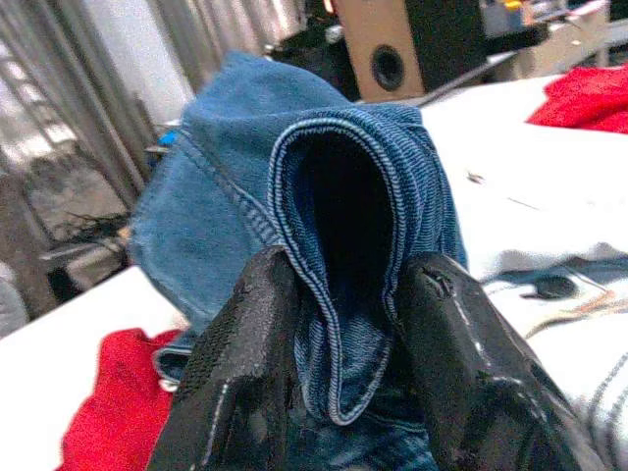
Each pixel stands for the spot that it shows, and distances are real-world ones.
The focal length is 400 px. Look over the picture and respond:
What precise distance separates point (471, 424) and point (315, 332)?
0.039 meters

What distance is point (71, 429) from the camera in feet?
0.794

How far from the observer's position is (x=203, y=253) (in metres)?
0.184

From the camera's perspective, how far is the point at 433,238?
9.0 centimetres

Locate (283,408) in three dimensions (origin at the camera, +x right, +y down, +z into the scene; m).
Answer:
(-0.006, 0.028, 0.065)

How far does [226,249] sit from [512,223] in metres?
0.143

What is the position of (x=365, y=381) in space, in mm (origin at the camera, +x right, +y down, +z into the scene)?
(11, 35, 97)

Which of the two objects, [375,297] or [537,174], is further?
[537,174]

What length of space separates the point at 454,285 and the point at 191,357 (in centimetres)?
4.8

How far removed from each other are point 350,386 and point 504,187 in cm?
19.1

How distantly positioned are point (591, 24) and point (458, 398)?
1474 millimetres

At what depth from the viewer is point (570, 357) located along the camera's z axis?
0.153 meters

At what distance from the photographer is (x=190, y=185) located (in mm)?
192

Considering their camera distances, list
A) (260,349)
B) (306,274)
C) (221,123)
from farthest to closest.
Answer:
(221,123) > (306,274) > (260,349)

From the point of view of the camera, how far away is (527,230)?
19.6 centimetres

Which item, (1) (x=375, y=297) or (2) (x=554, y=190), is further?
(2) (x=554, y=190)

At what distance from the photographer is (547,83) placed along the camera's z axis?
0.685m

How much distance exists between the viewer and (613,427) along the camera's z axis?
125 mm

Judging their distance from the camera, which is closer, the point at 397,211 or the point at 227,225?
the point at 397,211

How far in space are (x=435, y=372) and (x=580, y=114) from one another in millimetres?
414

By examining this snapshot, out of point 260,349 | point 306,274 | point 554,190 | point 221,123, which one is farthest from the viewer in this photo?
point 554,190

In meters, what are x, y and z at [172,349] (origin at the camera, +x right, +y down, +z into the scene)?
(-0.075, 0.058, 0.201)

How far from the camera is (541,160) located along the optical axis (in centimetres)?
27.1
